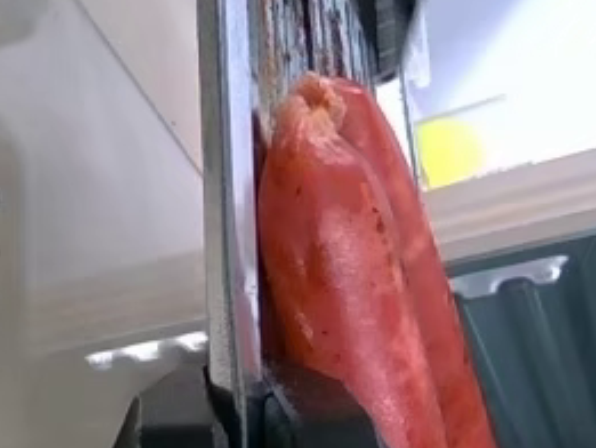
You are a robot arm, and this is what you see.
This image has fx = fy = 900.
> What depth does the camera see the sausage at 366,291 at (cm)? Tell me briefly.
Close to 10.9 cm.
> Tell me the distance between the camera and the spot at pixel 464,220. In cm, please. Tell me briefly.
27.0 cm from the camera.
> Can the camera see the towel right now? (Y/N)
N
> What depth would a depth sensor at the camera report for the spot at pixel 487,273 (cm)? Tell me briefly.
Maybe 27.6 cm.
